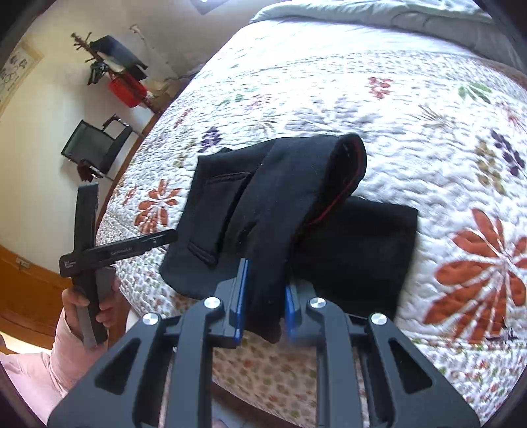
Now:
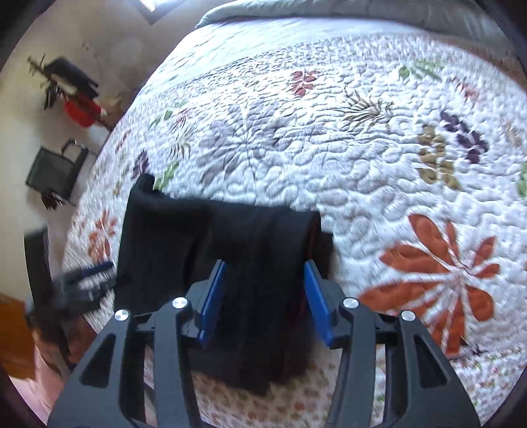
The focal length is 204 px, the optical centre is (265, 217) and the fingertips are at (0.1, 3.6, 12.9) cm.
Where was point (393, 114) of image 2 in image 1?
[456, 127]
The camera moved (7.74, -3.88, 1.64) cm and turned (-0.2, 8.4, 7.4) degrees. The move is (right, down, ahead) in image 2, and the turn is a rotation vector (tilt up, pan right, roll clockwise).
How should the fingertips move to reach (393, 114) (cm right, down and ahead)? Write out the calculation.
In image 1: (456, 127)
Lens distortion: too large to triangulate
Estimated depth ≈ 20.3 cm
Right of the camera ≈ 16.8 cm
Down from the camera ≈ -13.5 cm
Offset = (right, down, depth) − fingertips = (16.8, -13.5, 20.3) − (0.1, 3.6, 12.9) = (16.7, -17.1, 7.4) cm
Would the fingertips close on that exact spot? no
